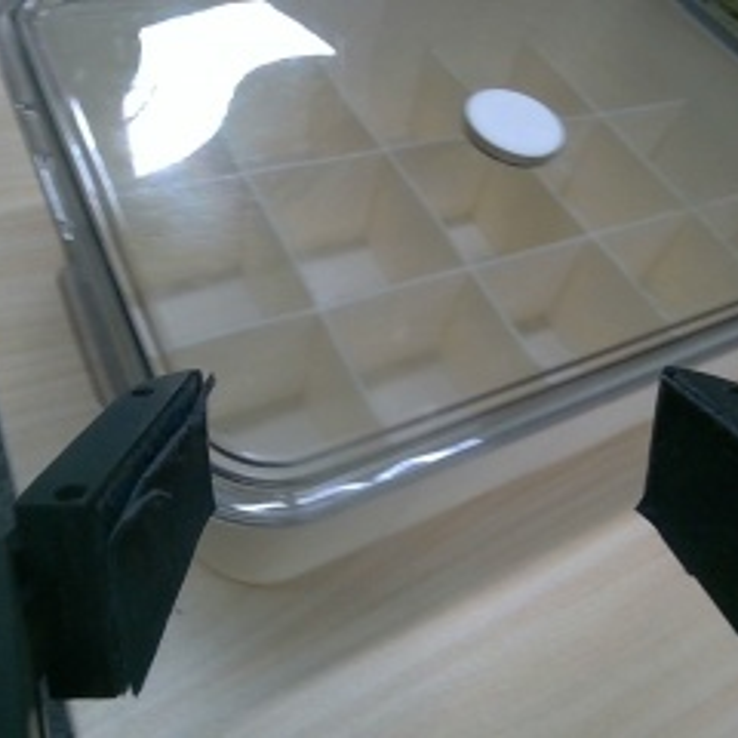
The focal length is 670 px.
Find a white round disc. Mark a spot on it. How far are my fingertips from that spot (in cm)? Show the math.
Where the fingertips would meet: pixel (423, 413), depth ~ 11.4 cm
White round disc: pixel (511, 124), depth ~ 22.6 cm
Ahead = object depth - fingertip depth = 22.6 - 11.4 = 11.2 cm
Right of the fingertips ~ 4.0 cm
Down from the fingertips ~ -9.1 cm
Total distance = sqrt(ahead**2 + right**2 + down**2) = sqrt(11.2**2 + 4.0**2 + (-9.1)**2) = 15.0 cm
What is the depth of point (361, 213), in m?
0.278
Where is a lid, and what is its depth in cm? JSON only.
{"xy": [416, 290], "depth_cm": 22.4}
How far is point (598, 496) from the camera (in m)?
0.245
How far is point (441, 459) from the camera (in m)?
0.152
